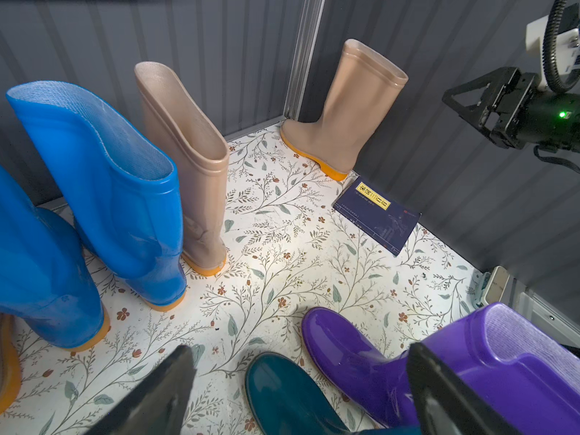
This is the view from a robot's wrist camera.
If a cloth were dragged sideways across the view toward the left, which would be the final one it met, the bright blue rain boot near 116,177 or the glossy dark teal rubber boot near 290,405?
The bright blue rain boot.
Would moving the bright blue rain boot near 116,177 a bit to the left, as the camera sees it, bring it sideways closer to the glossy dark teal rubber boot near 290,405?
No.
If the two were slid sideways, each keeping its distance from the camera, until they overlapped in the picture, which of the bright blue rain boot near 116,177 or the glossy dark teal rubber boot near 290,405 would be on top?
The bright blue rain boot.
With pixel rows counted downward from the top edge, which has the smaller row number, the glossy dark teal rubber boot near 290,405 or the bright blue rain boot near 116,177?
The bright blue rain boot.
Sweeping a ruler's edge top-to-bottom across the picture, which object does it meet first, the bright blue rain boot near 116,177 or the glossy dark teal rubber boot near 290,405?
The bright blue rain boot.
